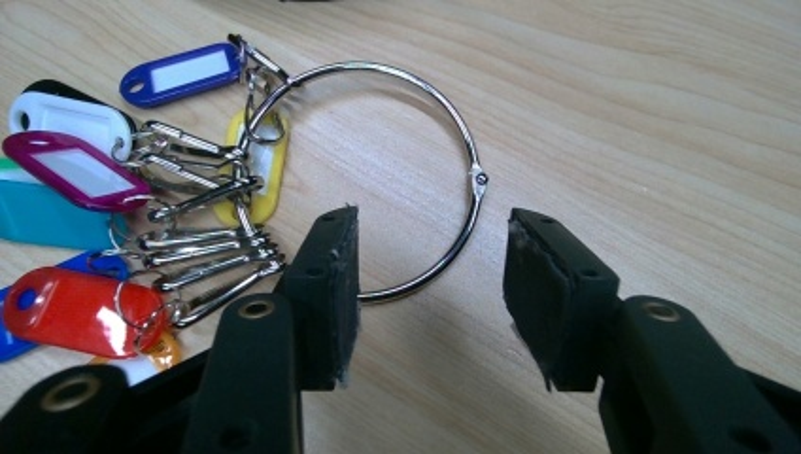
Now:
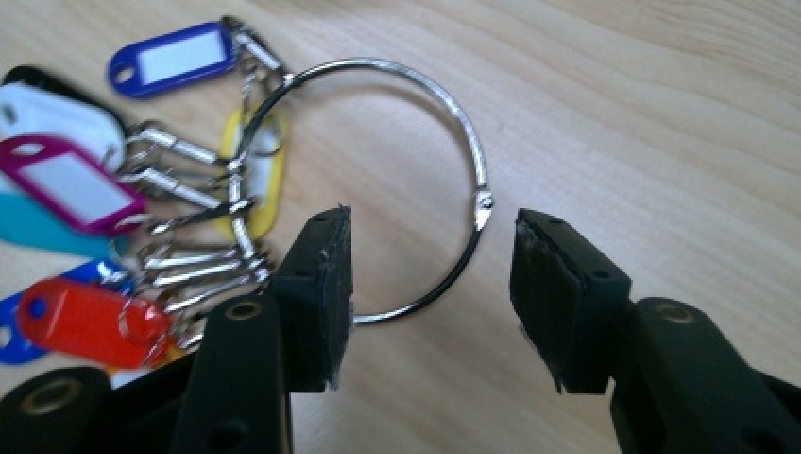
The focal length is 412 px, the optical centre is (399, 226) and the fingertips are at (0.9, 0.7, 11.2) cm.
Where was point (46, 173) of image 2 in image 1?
[53, 160]
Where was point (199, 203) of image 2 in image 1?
[201, 185]
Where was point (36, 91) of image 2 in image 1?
[53, 96]
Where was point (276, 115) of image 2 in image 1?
[278, 113]
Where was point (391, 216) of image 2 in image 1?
[390, 199]
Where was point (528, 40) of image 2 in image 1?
[503, 48]
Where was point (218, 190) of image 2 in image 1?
[220, 177]
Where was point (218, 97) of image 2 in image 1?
[222, 104]
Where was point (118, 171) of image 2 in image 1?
[124, 160]
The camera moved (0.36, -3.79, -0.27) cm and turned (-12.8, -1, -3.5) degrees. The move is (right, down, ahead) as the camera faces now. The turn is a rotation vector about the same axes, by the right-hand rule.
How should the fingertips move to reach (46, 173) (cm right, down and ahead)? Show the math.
Match in image 1: (53, 160)
Lens distortion: small
With the camera's turn undone = (53, 160) rotated by (12.8, 1, 3.5) degrees = (49, 39)
Disparity in y = 39 − 173 = -134 px
Pixels from centre = 39 − 226 = -187 px
Depth = (focal length × move down − pixels from centre × move ahead) / disparity = (412 × (-3.79) − (-187) × (-0.27)) / (-134) = (-1561.48 − 50.49) / (-134) = -1611.97 / (-134) = 12.0 cm
Right of the camera = (x − centre x) × depth / focal length = (46 − 399) × 12.0 / 412 = -10.3 cm
Down from the camera = (y − centre y) × depth / focal length = (173 − 226) × 12.0 / 412 = -1.5 cm
From the fingertips = (right, down, depth) − fingertips = (-10.3, -1.5, 12.0) − (0.9, 0.7, 11.2) = (-11.2, -2.2, 0.8) cm
Between the fingers? no
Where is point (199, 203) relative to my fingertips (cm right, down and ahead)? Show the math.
Match in image 1: (201, 185)
Lens distortion: small
With the camera's turn undone = (201, 185) rotated by (12.8, 1, 3.5) degrees = (206, 76)
Disparity in y = 76 − 203 = -127 px
Pixels from centre = 76 − 226 = -150 px
Depth = (focal length × move down − pixels from centre × move ahead) / disparity = (412 × (-3.79) − (-150) × (-0.27)) / (-127) = (-1561.48 − 40.5) / (-127) = -1601.98 / (-127) = 12.6 cm
Right of the camera = (x − centre x) × depth / focal length = (199 − 399) × 12.6 / 412 = -6.1 cm
Down from the camera = (y − centre y) × depth / focal length = (203 − 226) × 12.6 / 412 = -0.7 cm
From the fingertips = (right, down, depth) − fingertips = (-6.1, -0.7, 12.6) − (0.9, 0.7, 11.2) = (-7.0, -1.4, 1.4) cm
Between the fingers? no
